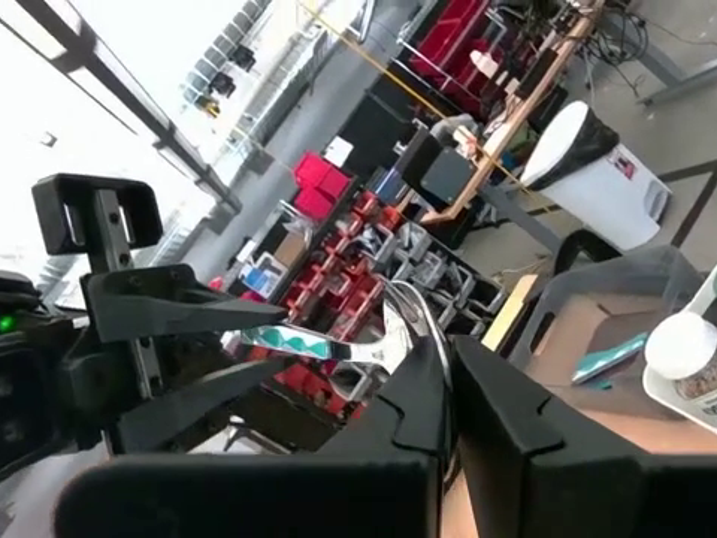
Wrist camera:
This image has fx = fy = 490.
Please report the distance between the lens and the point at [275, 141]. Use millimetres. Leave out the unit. 4483
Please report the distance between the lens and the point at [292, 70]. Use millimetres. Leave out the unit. 4286
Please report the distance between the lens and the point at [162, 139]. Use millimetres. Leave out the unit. 2954
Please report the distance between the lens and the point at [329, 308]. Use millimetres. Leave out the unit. 2330
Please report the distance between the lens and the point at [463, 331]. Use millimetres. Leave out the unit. 2309
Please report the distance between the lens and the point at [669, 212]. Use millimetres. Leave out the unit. 2041
